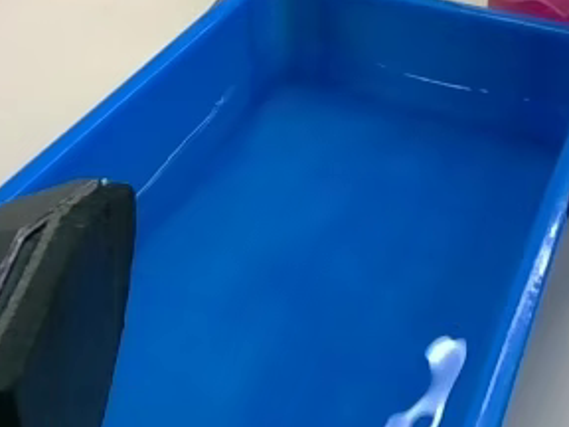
Looking at this photo, is the point at (433, 192) farther from the camera than the point at (332, 420)? yes
distance camera the point at (42, 321) The camera is 2.6 in from the point at (42, 321).
Looking at this photo, is the point at (303, 358) or the point at (251, 157) farther from where the picture was taken? The point at (251, 157) is the farther one.
